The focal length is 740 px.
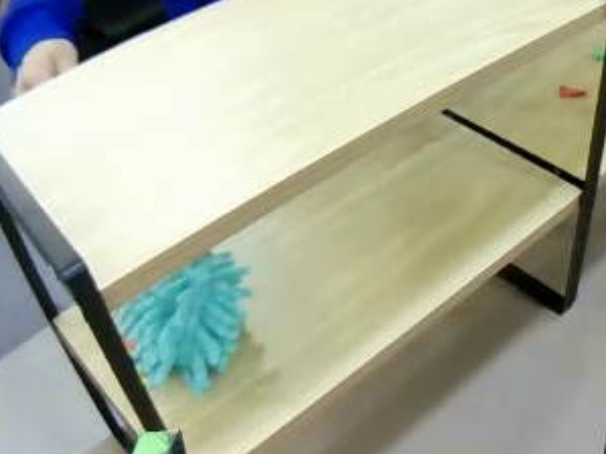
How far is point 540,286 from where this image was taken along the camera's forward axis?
2.342 ft

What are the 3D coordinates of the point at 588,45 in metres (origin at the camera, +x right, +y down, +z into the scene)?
(0.311, -0.204, 0.754)

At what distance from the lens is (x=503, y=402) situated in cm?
62.9

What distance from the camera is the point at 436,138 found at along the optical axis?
0.661 m

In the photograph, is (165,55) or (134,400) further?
(165,55)

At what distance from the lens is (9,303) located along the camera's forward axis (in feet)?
6.328

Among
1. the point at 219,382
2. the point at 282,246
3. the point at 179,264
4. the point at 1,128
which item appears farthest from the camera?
the point at 282,246

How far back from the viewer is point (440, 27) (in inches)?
17.89

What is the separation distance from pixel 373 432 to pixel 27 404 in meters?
1.171

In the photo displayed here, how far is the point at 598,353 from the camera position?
650 mm

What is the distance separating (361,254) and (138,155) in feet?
0.758

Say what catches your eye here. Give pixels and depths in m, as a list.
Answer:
- rack (317, 63): 0.436 m

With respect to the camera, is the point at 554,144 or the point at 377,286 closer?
the point at 377,286

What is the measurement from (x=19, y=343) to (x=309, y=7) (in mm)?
1587

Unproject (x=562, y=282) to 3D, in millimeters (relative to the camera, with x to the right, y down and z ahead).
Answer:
(266, 57, 722)

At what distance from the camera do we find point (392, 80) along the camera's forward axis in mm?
414

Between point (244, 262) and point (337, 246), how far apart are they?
7.4cm

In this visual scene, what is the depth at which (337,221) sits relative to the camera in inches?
23.42
